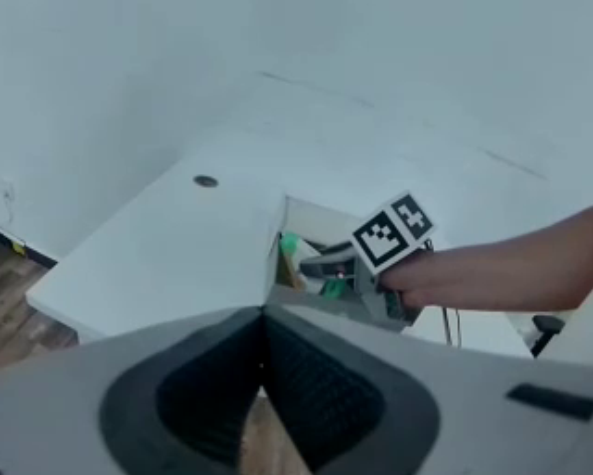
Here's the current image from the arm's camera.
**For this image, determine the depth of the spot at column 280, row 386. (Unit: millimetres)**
Close to 108 mm.

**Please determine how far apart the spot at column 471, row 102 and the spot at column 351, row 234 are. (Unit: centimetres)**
I get 65.5 cm.

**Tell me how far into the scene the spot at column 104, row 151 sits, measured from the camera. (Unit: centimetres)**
Estimated at 74.6 cm.

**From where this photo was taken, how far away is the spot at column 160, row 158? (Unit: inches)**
Close to 30.1 in.

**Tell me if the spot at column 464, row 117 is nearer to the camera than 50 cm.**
No

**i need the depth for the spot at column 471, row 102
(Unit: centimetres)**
Around 68.2 cm.

